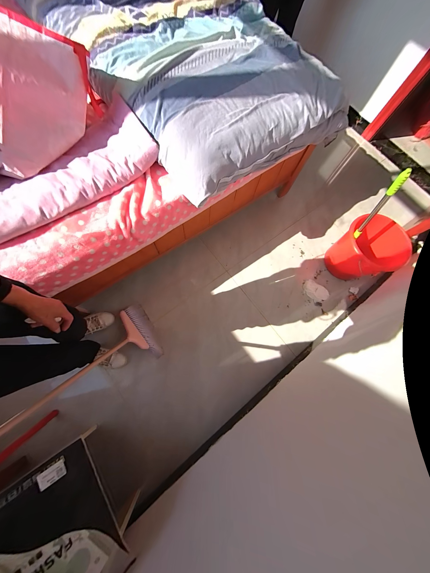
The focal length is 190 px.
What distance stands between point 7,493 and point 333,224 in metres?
1.76

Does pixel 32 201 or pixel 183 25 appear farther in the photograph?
pixel 183 25

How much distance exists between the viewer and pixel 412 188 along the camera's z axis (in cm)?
130.6

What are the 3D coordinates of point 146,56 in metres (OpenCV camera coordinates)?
(-0.218, -0.732, 0.617)

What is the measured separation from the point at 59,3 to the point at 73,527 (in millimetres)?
1654

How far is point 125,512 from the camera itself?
727 mm

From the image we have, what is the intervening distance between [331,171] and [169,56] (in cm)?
158.9

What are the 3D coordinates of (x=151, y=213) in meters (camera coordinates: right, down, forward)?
(-0.219, -0.252, 0.664)

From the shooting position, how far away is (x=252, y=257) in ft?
3.71

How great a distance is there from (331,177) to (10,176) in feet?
6.78

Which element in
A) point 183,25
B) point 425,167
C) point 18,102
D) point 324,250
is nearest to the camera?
point 18,102

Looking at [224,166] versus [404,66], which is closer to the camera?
[224,166]

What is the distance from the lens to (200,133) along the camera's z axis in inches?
23.81

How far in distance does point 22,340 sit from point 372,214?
1.27m

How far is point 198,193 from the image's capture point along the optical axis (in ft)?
2.07

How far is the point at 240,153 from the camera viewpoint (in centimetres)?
65.2

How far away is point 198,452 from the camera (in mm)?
828

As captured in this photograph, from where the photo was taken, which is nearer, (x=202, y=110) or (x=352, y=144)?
(x=202, y=110)

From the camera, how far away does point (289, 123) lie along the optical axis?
690 mm

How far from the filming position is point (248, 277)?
1.10m

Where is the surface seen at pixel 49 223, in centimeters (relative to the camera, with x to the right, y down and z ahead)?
(-49.1, -18.7, 57.4)

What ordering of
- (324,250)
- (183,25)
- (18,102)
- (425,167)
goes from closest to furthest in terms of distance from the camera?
(18,102), (183,25), (324,250), (425,167)

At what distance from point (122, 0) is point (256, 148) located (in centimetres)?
76.6
